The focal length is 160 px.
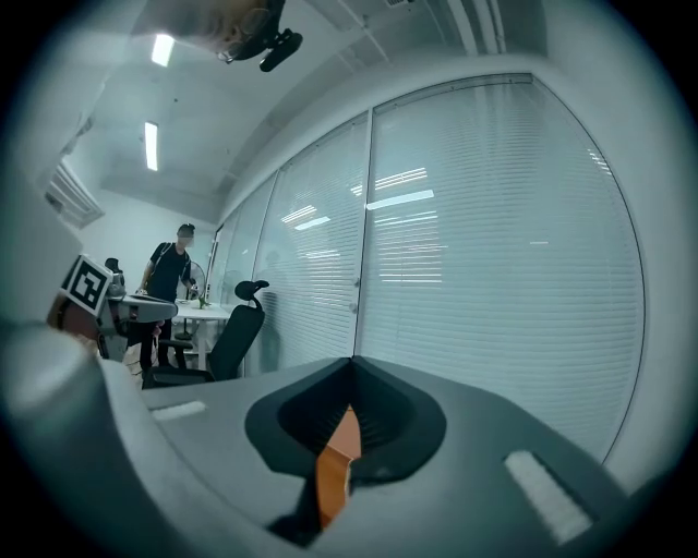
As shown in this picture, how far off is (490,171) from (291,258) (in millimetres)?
1052

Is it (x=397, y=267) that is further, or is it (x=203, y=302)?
(x=203, y=302)

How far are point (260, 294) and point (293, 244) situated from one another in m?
0.509

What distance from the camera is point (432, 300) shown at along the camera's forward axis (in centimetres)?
49.1

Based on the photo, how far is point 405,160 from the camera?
61.7cm

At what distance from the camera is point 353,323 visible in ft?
2.113

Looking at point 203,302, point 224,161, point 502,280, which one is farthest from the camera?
point 224,161

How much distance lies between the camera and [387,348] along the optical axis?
0.553 meters

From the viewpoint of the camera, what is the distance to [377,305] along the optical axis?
23.79 inches

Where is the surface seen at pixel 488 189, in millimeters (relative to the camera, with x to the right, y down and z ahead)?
(456, -285, 413)

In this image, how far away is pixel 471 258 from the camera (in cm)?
43.4

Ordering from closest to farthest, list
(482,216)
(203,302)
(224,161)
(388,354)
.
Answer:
(482,216), (388,354), (203,302), (224,161)

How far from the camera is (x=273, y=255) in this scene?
3.701ft

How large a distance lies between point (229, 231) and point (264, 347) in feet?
6.130

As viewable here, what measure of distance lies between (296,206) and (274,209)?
0.339m

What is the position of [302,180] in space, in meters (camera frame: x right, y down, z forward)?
(-0.349, -0.696, 1.089)

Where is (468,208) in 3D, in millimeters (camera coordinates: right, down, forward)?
(389, -218, 452)

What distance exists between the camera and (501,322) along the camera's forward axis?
1.174 feet

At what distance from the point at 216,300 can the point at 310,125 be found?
2471mm

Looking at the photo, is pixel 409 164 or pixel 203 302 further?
pixel 203 302

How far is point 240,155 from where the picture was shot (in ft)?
6.380

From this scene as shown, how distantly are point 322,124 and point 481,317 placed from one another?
5.293 ft

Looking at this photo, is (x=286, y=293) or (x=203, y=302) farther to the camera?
(x=203, y=302)
